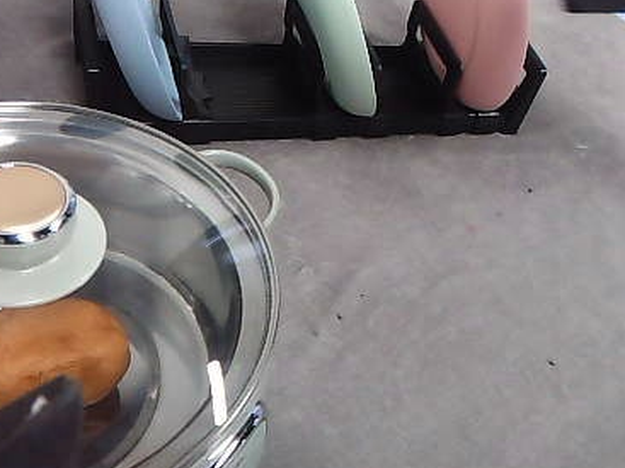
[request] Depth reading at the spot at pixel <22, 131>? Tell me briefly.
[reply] 44.2 cm or so.
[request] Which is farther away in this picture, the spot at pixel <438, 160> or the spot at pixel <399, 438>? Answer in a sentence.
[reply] The farther one is the spot at pixel <438, 160>.
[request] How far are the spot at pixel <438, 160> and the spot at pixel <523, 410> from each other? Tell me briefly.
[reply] 25.8 cm
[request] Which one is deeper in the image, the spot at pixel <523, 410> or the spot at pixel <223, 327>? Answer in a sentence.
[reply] It would be the spot at pixel <523, 410>.
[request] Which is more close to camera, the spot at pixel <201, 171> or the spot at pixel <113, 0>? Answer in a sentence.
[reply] The spot at pixel <201, 171> is closer.
